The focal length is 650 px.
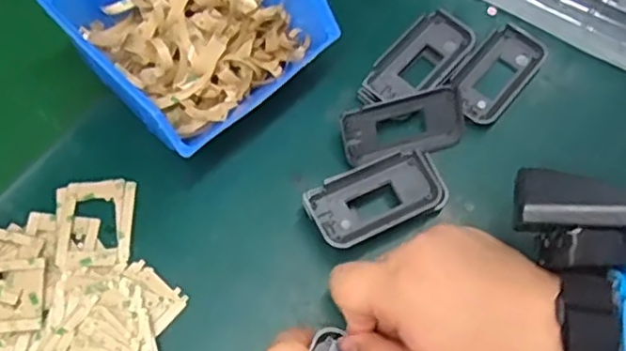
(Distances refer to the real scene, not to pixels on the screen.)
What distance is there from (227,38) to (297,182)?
9.9 cm

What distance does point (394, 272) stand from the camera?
30.7cm

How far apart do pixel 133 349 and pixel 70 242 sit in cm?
7.5

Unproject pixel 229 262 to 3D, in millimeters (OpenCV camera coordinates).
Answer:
(-48, 50, 374)

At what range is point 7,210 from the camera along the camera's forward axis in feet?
1.248

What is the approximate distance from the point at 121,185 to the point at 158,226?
36 millimetres

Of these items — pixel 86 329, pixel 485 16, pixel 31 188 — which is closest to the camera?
pixel 86 329

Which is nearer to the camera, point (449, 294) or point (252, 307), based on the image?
point (449, 294)

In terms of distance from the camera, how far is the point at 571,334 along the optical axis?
290mm

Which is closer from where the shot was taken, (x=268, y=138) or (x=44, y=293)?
(x=44, y=293)

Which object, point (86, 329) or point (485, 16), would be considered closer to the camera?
point (86, 329)

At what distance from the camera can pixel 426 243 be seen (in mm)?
312

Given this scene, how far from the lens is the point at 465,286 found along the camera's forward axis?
0.981 ft

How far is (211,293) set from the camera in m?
0.368

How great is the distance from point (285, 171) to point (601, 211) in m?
0.179

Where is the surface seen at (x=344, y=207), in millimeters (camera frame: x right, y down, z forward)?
(18, 18, 369)

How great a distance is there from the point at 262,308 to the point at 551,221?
0.528ft

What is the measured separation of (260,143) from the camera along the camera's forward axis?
40.7cm

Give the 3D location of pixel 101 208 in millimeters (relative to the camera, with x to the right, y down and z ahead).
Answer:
(-125, 20, 385)

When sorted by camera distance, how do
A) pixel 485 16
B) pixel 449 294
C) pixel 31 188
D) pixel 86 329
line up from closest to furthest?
pixel 449 294 < pixel 86 329 < pixel 31 188 < pixel 485 16

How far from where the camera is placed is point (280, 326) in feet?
1.191

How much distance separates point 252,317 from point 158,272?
0.059m

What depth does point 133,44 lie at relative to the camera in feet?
1.292
